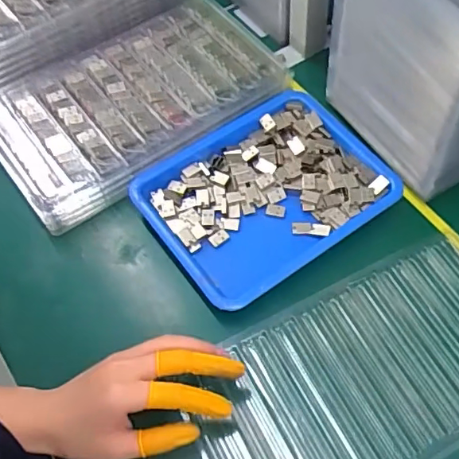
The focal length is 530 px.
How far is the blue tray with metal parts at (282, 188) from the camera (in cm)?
51.9
